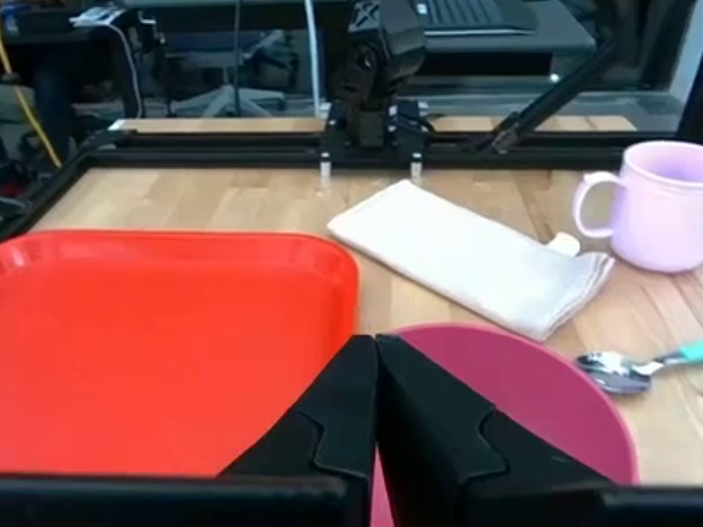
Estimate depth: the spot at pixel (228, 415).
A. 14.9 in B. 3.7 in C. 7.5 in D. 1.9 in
A
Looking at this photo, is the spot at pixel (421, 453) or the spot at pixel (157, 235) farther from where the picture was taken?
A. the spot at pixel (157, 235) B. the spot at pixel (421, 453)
A
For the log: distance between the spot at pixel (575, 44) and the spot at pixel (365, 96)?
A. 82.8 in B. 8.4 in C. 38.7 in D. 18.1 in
D
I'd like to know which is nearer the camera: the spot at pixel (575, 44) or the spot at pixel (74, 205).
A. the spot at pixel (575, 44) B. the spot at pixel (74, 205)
B
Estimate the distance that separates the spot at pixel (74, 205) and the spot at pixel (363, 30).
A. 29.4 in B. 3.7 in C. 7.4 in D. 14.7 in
D
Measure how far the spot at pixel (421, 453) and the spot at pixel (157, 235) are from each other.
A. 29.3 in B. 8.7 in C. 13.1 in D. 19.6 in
D
